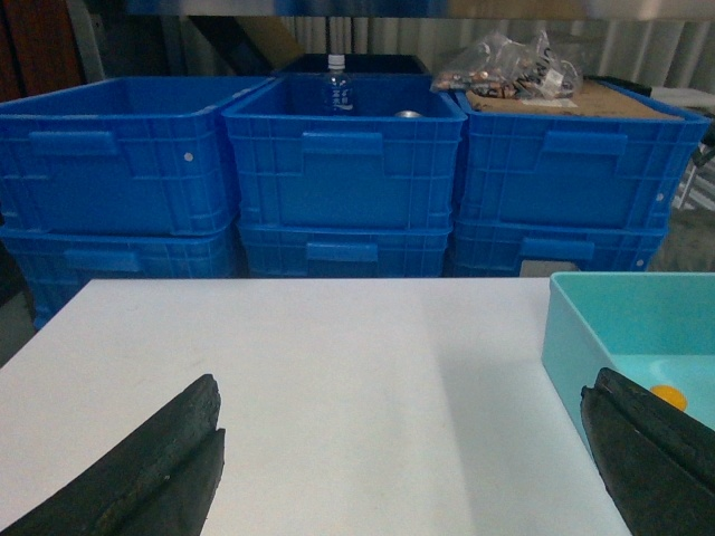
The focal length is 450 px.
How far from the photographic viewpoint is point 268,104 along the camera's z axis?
2.489 feet

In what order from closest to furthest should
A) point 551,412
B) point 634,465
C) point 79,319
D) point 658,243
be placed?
point 634,465 → point 551,412 → point 79,319 → point 658,243

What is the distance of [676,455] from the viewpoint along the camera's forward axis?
3.01 inches

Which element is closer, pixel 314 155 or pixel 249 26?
pixel 314 155

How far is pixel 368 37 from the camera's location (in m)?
1.91

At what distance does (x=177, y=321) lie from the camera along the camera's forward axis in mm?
535

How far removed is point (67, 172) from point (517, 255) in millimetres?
621

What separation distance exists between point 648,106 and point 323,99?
1.810 ft

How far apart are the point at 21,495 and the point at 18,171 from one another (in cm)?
41.4

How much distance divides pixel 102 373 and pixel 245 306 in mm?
169

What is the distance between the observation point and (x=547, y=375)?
457 mm

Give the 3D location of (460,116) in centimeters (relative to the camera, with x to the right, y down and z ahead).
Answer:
(11.8, -20.9, 57.9)

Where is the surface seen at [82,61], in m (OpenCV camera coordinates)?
(-0.564, -0.430, 0.887)

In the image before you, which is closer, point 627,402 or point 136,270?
point 627,402

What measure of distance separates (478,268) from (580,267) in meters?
0.15

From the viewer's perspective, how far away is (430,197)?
2.024 ft

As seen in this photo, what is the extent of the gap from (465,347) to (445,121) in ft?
0.91

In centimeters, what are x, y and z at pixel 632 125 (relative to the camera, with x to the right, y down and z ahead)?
(34.2, -20.0, 58.3)

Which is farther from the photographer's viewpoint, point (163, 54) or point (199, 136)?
point (163, 54)

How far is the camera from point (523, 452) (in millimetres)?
376

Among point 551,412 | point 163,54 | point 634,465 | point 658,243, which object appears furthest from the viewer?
point 163,54

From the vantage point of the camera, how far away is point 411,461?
0.37 meters

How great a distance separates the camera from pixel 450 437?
0.39 meters
